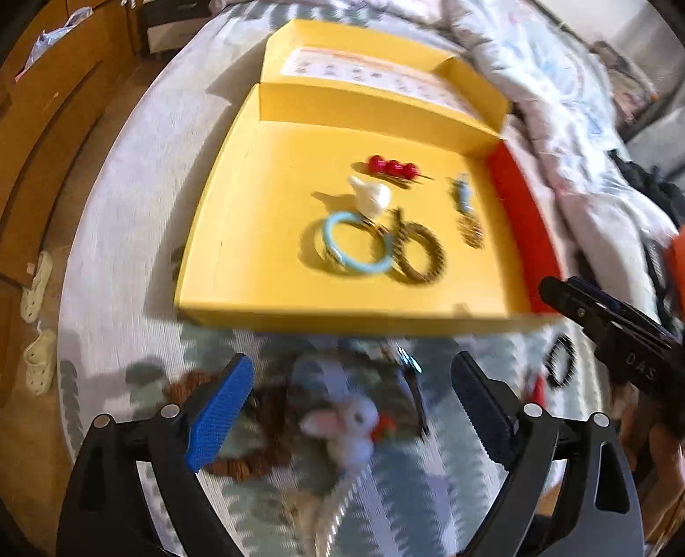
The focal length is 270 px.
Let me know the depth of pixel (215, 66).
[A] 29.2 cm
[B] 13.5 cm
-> A
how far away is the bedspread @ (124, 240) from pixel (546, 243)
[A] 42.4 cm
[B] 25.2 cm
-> A
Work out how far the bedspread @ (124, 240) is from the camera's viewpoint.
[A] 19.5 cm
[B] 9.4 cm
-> A
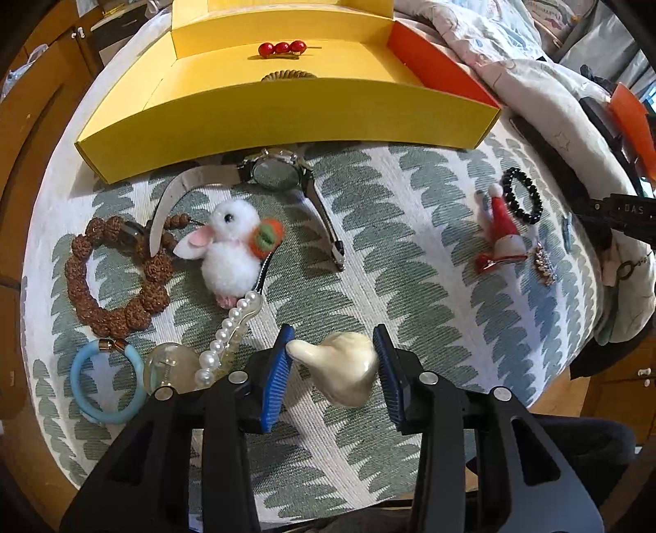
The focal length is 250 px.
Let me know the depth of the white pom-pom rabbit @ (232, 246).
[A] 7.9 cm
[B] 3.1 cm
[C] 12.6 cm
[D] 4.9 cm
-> C
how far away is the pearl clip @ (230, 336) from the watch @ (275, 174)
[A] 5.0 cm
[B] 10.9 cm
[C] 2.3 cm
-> B
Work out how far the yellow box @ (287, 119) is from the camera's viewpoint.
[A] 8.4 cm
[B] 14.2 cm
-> B
